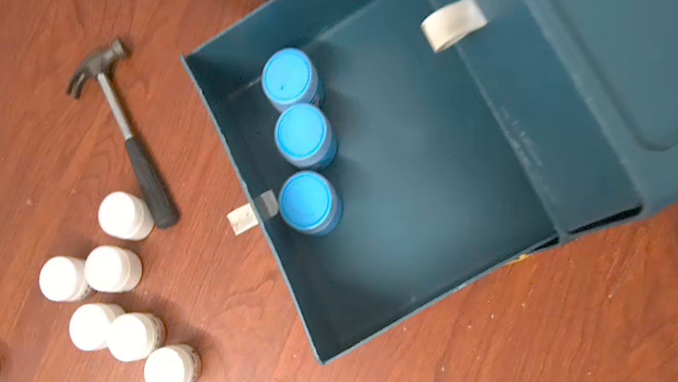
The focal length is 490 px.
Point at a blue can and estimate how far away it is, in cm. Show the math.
Position in the image: (288, 74)
Edge pixels: (285, 48), (294, 104)
Size in pixels = sqrt((294 - 285)**2 + (104 - 48)**2) = 57 px
Actual size ~ 3.2 cm
Distance = focal length * actual size / size in pixels = 490 * 3.2 / 57 = 27.5 cm
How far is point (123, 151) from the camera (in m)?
0.431
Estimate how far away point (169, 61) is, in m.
0.434
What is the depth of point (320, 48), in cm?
33.1
